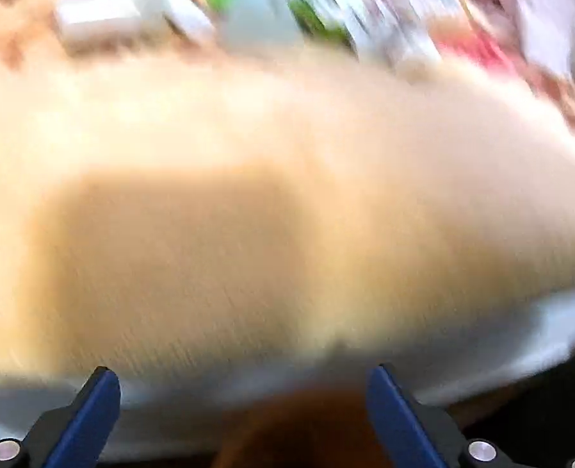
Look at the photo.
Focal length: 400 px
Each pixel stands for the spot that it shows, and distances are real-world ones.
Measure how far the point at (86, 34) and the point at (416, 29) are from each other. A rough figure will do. about 27 cm
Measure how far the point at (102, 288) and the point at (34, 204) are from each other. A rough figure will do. about 4 cm
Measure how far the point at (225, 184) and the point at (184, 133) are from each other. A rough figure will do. about 4 cm
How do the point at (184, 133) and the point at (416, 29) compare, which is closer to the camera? the point at (184, 133)
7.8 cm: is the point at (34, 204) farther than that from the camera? yes
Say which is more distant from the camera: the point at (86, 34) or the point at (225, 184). the point at (86, 34)
